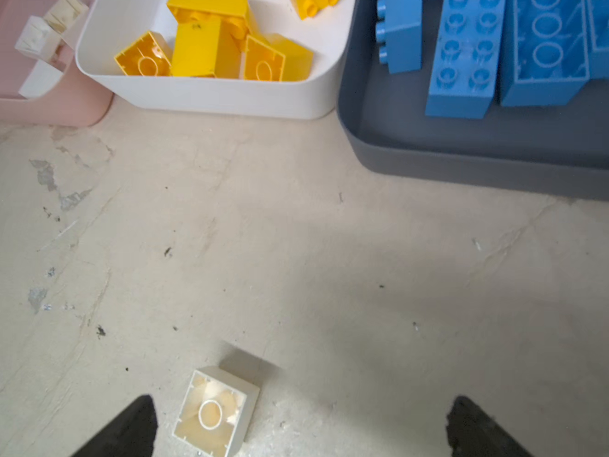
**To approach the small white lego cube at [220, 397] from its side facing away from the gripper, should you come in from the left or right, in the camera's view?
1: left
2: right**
1

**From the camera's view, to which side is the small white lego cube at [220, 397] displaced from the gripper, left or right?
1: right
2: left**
2

